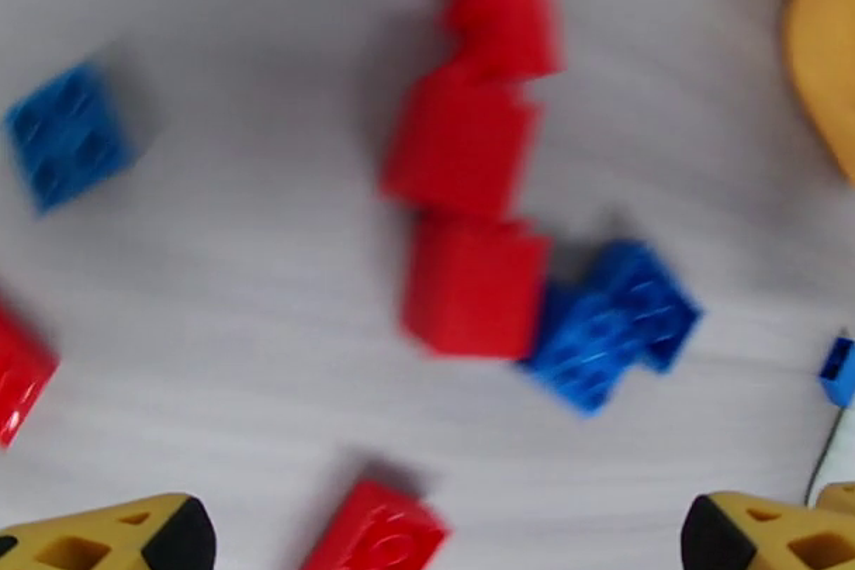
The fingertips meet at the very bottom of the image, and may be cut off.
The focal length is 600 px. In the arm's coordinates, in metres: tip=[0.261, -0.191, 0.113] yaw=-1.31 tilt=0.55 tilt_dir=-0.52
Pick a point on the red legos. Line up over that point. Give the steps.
Red legos: pixel (467, 137)
Spot straight below the gripper: (301, 383)
Gap right in the image ≈ 0.041 m
Gap up in the image ≈ 0.077 m
Image right, in the arm's axes = (cos(yaw), sin(yaw)) = (cos(-1.31), sin(-1.31)) = (0.258, -0.966)
Image up, in the arm's axes = (-sin(yaw), cos(yaw)) = (0.966, 0.258)
Move = gap right * image right + gap up * image up = 0.041 * (0.258, -0.966) + 0.077 * (0.966, 0.258) = (0.085, -0.020) m
Target = tip + move = (0.261, -0.191) + (0.085, -0.020) = (0.346, -0.211) m
Length of the move = sqrt(0.085^2 + (-0.020)^2) = 0.087 m
Lined up already (within 0.02 m)? 0.087 >= 0.02, so no
